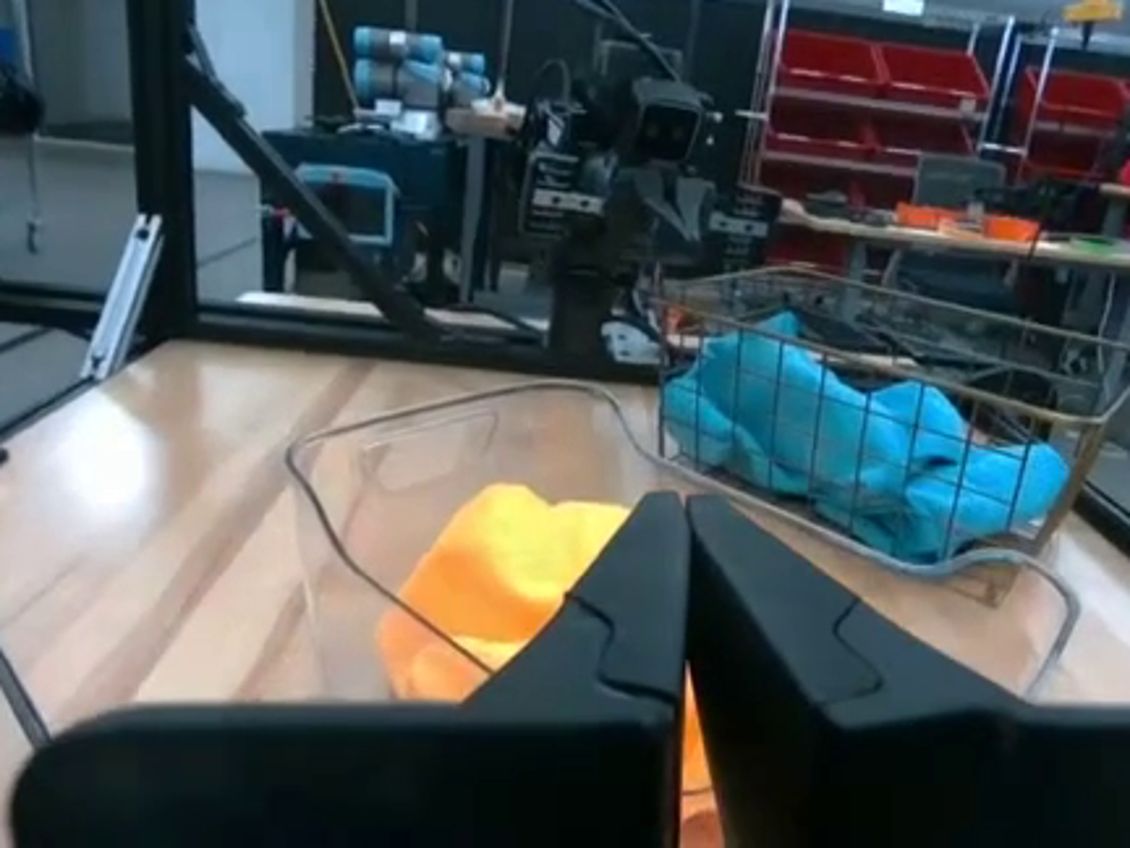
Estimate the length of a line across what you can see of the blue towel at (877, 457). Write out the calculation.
Real span ≈ 22.4 cm
Opposite edges: (694, 363), (1013, 528)
Apparent span = √((1013 − 694)² + (528 − 363)²) = 359 px
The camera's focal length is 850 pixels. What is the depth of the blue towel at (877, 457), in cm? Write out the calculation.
Depth = focal length × real span / apparent span = 850 × 22.4 / 359 = 53.0 cm
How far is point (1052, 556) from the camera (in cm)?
53.4
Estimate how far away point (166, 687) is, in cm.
33.7
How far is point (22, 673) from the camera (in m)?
0.334
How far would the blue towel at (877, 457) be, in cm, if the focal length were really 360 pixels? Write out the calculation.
Depth = focal length × real span / apparent span = 360 × 22.4 / 359 = 22.5 cm
